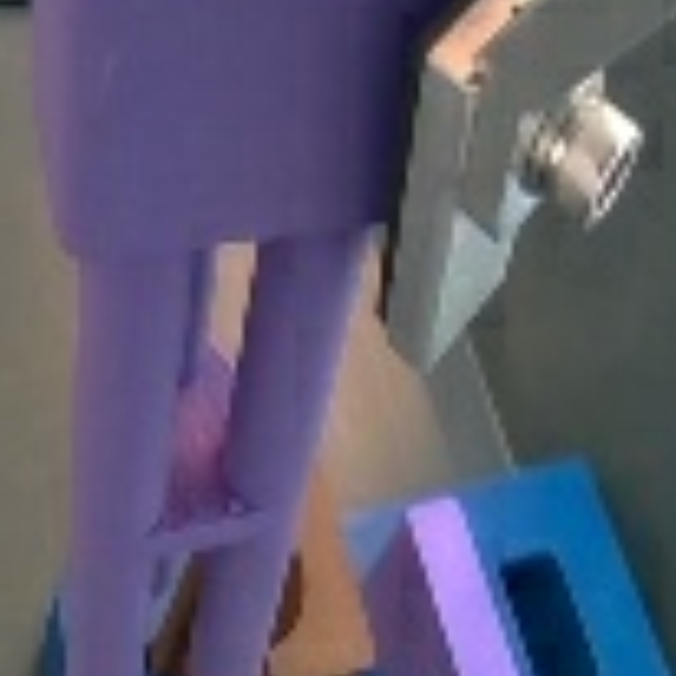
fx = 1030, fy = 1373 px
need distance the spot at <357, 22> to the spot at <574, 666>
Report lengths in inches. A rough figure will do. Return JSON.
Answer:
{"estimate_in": 13}
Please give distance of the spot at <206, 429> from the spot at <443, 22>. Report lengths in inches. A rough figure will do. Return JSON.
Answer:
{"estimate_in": 3}
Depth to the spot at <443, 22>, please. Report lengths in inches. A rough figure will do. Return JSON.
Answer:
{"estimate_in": 5}
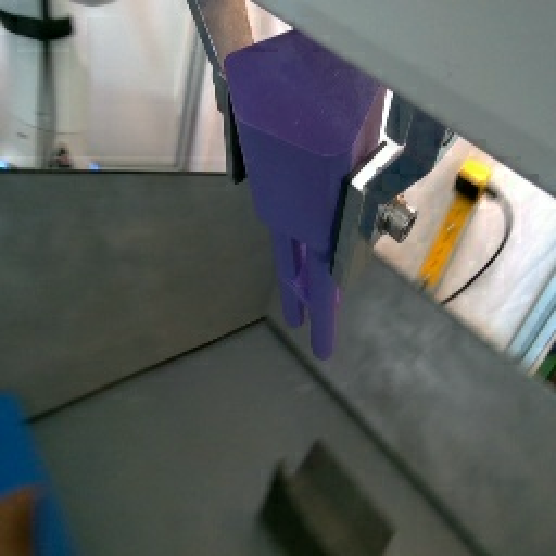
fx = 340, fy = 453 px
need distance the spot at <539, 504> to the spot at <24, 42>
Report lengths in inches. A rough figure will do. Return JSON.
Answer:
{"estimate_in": 33}
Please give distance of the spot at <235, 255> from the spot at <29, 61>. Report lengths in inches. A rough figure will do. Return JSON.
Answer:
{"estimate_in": 14}
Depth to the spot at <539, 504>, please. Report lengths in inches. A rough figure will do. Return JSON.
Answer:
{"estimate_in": 18}
